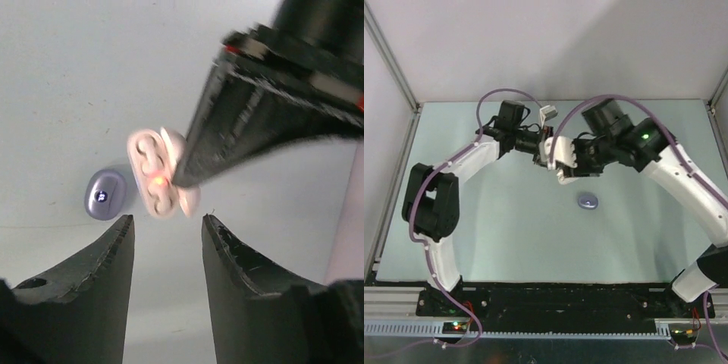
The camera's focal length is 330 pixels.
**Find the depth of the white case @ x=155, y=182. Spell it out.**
Two hundred twenty millimetres

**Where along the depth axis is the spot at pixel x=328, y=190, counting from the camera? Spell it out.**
Five hundred ninety-eight millimetres

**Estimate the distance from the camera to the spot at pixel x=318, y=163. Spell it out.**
Five hundred seventy-one millimetres

